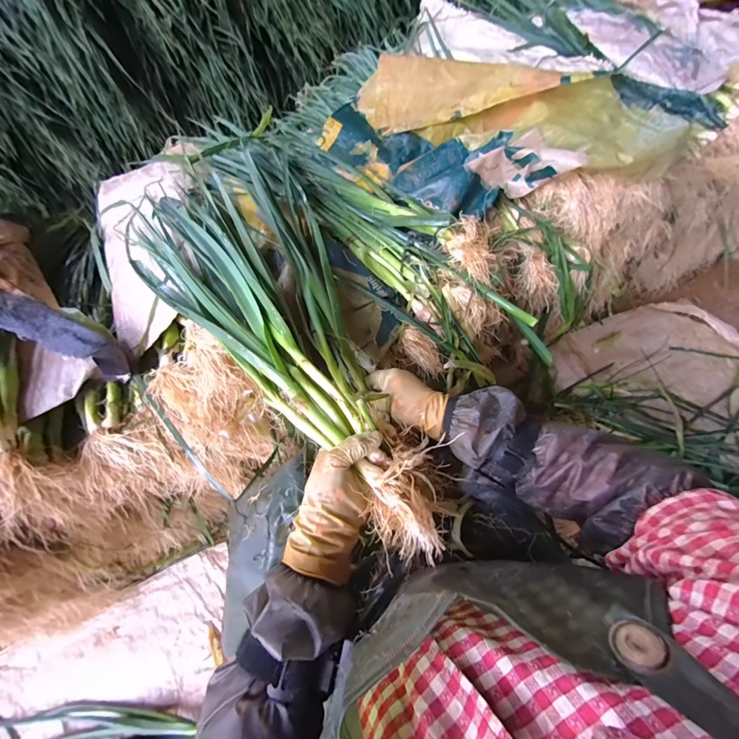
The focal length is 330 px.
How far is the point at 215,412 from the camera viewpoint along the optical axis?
454mm

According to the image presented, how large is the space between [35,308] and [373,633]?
2.066ft

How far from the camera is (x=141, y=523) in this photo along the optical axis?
0.578 metres

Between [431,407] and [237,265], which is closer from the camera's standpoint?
[431,407]

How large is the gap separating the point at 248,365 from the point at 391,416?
18.4 cm

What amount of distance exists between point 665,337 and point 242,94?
1.499 metres

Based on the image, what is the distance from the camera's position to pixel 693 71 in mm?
707

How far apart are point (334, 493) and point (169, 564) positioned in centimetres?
67.6

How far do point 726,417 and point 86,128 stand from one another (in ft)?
6.363

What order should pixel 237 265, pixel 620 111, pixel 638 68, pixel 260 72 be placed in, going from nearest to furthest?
1. pixel 237 265
2. pixel 620 111
3. pixel 638 68
4. pixel 260 72

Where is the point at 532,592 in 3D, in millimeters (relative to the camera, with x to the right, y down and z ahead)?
(116, 158, 236)

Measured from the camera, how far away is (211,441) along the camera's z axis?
0.486 meters

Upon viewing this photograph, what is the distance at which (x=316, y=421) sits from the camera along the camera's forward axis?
36.5cm

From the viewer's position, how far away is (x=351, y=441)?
0.339m

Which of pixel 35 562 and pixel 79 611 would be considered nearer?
pixel 35 562

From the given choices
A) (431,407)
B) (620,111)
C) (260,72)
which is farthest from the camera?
(260,72)

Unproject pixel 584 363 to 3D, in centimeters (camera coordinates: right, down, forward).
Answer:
(60.8, -1.6, 94.5)

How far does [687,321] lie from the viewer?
101.0cm

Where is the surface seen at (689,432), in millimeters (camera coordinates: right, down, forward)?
(790, 156, 823)

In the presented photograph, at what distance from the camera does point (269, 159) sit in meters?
0.639

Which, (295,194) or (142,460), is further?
(295,194)

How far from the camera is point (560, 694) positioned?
0.167 meters

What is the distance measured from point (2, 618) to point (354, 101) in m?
1.031
